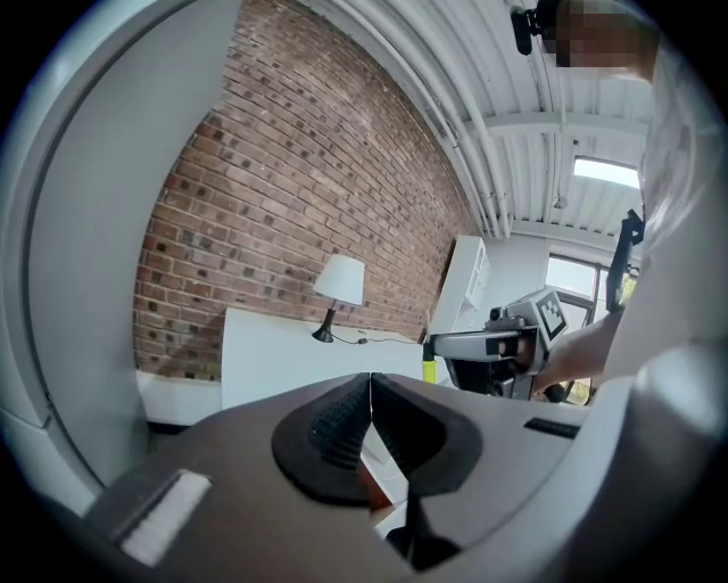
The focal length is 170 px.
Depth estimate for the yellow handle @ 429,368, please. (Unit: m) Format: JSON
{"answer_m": 0.187}

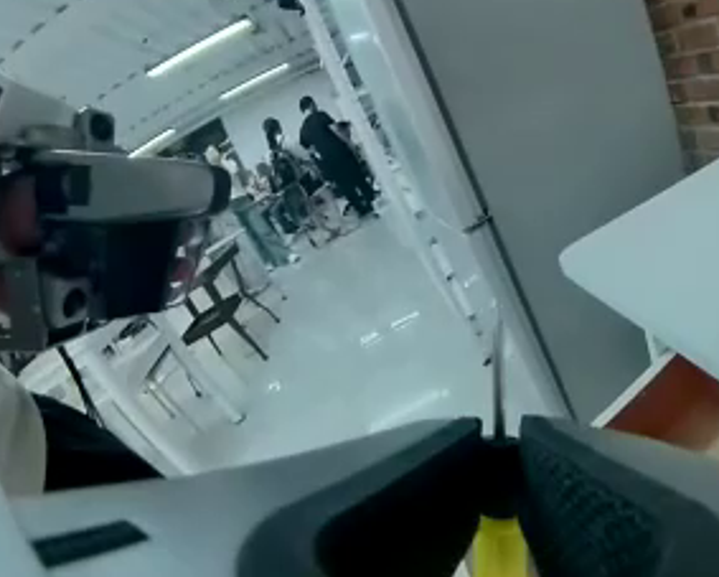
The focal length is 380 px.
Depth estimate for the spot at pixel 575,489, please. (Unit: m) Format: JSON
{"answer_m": 0.074}

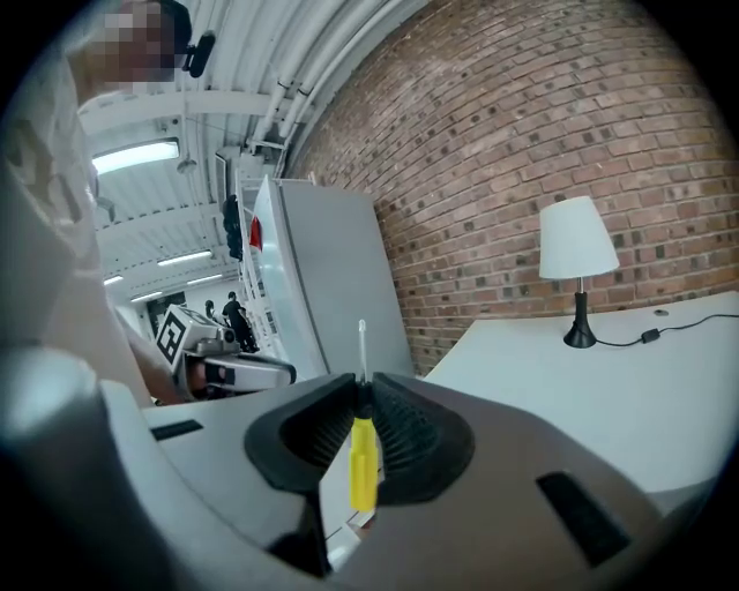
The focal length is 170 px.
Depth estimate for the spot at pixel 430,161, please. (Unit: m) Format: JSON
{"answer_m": 0.670}

